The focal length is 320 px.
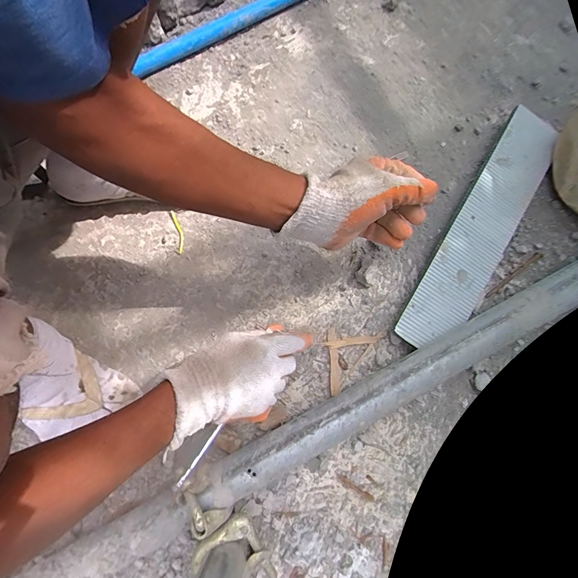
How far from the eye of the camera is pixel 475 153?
1.685ft

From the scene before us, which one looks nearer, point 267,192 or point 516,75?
point 267,192

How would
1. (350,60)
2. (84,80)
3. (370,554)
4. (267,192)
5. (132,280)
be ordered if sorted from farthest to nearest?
(350,60) > (132,280) > (370,554) > (267,192) > (84,80)

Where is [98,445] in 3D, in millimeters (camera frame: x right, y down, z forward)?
(-154, 126, 259)

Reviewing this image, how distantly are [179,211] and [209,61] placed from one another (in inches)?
10.79

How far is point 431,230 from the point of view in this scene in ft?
1.579

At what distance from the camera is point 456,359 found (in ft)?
1.261

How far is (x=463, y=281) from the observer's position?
454mm

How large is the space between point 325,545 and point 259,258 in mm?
382

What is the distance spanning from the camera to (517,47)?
1.972 ft

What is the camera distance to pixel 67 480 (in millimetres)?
238

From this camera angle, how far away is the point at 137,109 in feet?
0.783

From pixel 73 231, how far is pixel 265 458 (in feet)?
1.415

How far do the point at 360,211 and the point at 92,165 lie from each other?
0.754ft

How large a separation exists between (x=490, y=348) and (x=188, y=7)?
2.300 ft

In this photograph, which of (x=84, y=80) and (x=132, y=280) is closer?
(x=84, y=80)

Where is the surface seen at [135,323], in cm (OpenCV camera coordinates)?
(-21.9, 5.0, 46.1)

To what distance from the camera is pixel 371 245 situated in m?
0.476

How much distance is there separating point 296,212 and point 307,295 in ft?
0.621

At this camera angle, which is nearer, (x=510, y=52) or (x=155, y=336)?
(x=155, y=336)

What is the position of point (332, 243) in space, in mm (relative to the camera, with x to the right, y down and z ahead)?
(44, -47, 329)

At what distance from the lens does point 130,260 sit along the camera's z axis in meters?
0.479

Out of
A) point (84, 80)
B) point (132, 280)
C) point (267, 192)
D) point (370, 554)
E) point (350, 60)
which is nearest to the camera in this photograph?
point (84, 80)
